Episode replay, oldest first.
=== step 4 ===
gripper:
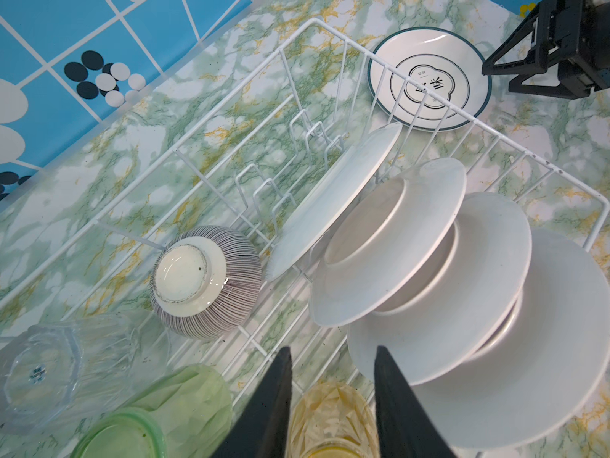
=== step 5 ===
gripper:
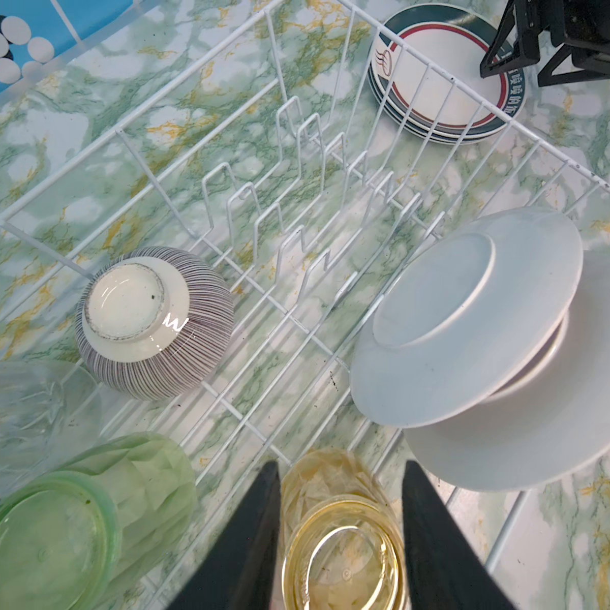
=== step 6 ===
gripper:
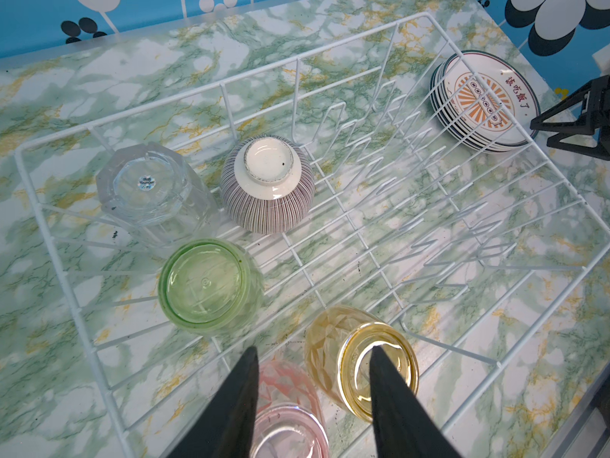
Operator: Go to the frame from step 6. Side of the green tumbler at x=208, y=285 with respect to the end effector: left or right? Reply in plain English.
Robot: From what I can see, left.
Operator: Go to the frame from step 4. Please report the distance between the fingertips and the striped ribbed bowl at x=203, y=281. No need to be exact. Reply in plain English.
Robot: 176 mm from the fingertips.
